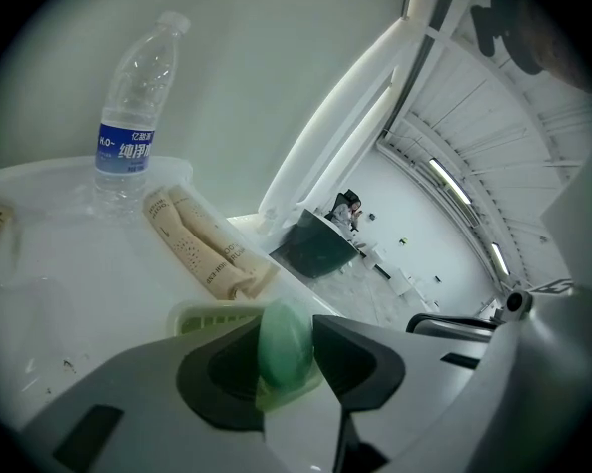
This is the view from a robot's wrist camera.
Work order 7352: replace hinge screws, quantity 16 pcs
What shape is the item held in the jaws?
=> Rounded oval
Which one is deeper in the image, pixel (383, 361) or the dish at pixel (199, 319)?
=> dish at pixel (199, 319)
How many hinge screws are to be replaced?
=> 16 pcs
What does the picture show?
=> A fisheye view of a black-jawed gripper holding a green object over a white surface with a plastic bottle and beige packets, with a person at a desk in a large white room behind.
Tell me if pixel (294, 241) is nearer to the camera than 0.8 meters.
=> No
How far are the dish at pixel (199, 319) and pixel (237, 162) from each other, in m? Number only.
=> 0.648
